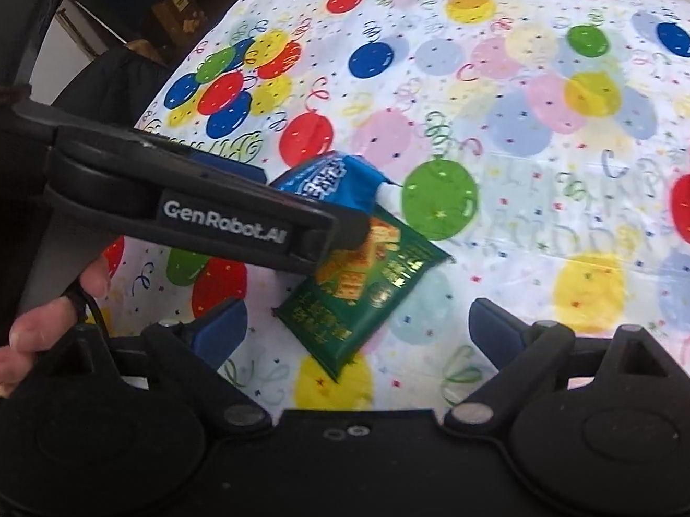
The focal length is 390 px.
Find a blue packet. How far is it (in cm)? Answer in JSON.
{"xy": [326, 183], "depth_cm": 19.4}
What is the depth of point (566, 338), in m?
0.080
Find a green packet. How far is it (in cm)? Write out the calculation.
Location: (363, 300)
Edge pixels: (304, 347), (413, 229)
Apparent size = √((413 - 304)² + (347 - 229)²) = 161 px
Actual size ≈ 8.6 cm
Distance from the camera = focal length × actual size / apparent size = 390 × 8.6 / 161 = 20.8 cm
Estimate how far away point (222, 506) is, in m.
0.037
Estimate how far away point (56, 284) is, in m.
0.103
